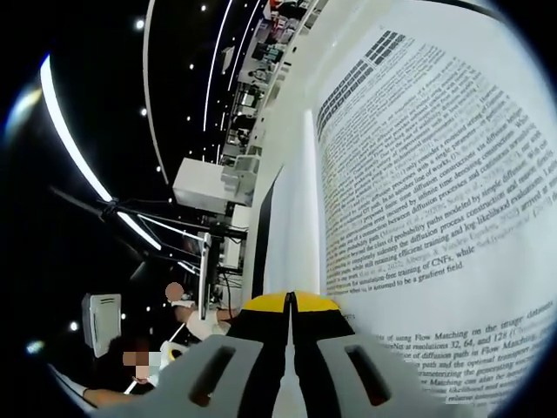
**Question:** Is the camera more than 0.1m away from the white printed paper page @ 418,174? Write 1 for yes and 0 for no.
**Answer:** 0

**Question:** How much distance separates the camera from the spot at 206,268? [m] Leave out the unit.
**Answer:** 0.489

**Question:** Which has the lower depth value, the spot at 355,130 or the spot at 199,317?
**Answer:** spot at 355,130

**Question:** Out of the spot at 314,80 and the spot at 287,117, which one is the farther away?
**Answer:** spot at 287,117

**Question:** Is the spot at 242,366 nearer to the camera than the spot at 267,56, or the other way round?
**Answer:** spot at 242,366

